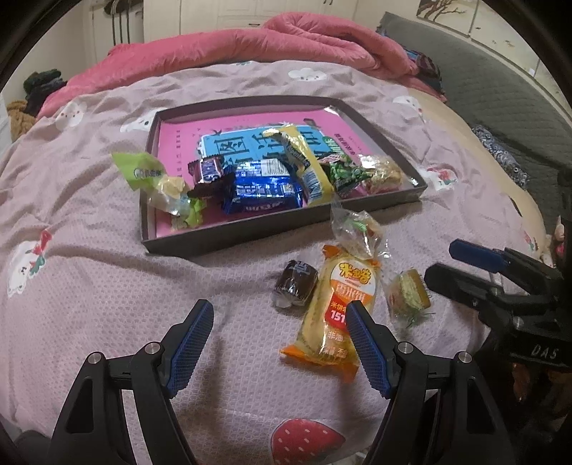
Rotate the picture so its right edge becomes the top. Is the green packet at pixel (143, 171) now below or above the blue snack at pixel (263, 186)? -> below
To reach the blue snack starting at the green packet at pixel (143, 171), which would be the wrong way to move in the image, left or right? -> left
